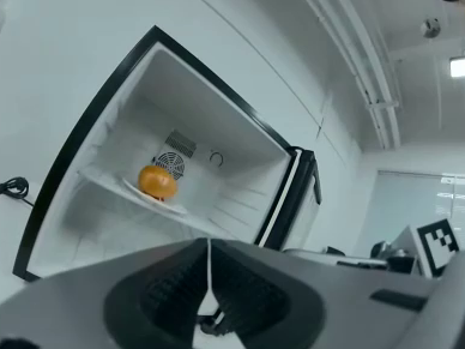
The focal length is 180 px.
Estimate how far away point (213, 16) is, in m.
1.05
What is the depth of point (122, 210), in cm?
43.0
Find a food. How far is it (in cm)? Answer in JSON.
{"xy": [155, 181], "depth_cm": 34.1}
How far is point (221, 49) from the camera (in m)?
1.08
